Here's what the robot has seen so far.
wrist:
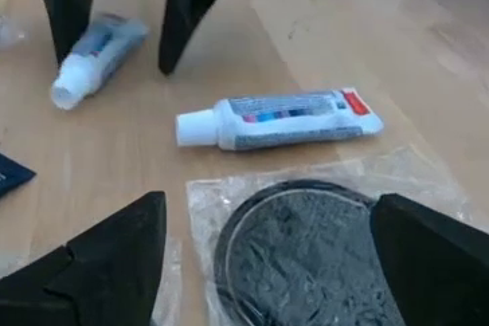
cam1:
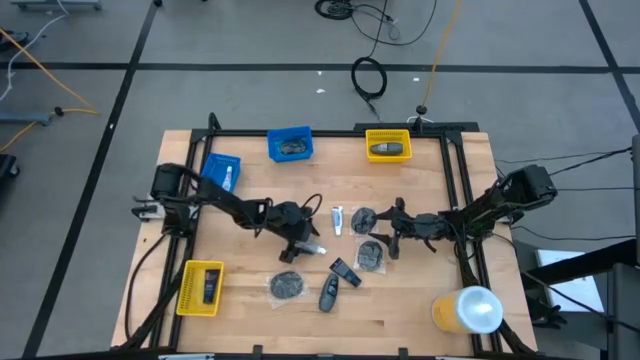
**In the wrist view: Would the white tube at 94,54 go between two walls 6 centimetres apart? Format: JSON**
{"value": true}

